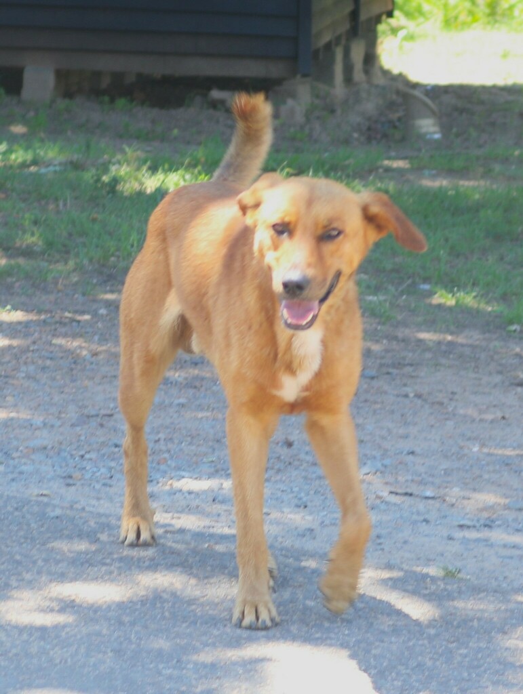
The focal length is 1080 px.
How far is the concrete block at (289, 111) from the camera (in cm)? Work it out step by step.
Edges: (277, 111), (305, 111)
Actual span ~ 31.2 cm
Span in pixels = 305 - 277 = 28 px
Distance from the camera = focal length * actual span / span in pixels = 1080 * 31.2 / 28 = 1203.4 cm
